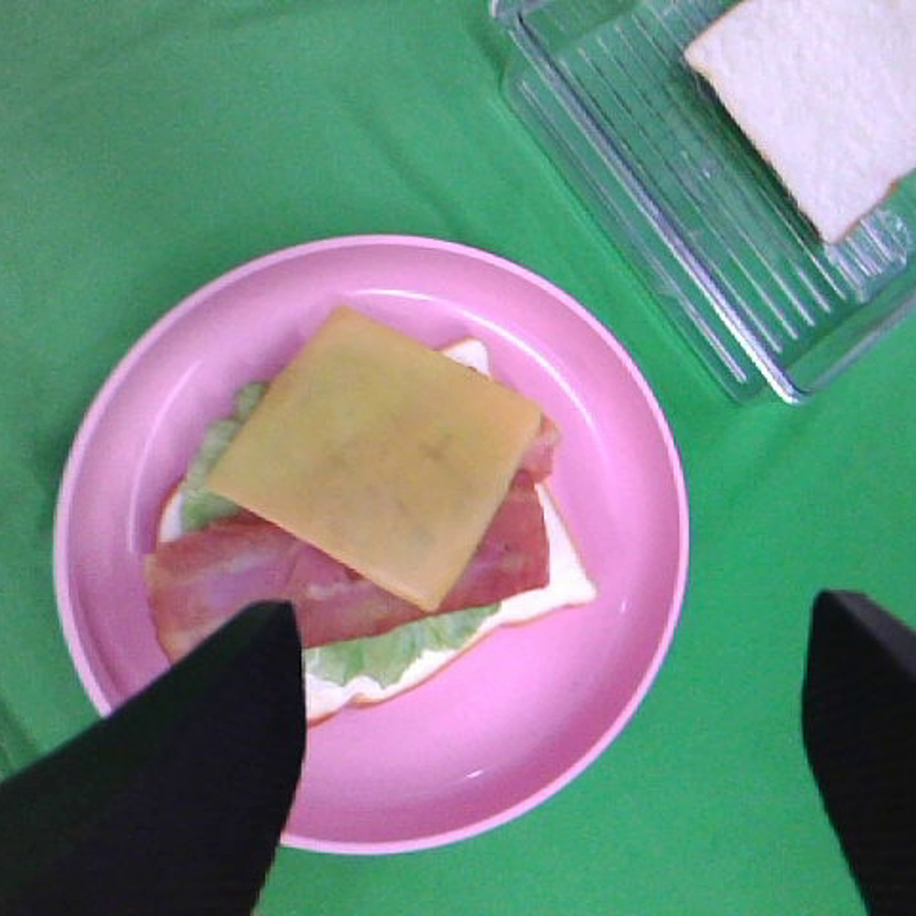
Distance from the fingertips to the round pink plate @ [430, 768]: 22.8 centimeters.
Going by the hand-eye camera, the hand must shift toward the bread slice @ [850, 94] up.
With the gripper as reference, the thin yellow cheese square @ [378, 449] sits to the left.
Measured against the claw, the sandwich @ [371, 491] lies left.
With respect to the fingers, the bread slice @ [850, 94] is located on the right.
